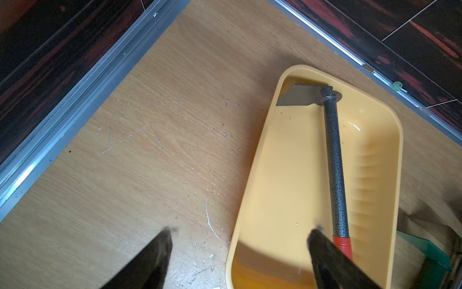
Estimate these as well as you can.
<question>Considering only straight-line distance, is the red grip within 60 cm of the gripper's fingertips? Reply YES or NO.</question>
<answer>YES</answer>
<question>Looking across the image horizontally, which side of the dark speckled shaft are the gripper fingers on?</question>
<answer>Left</answer>
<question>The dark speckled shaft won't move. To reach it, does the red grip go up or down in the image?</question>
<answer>Up</answer>
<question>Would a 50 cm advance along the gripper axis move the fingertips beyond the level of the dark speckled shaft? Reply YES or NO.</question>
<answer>YES</answer>
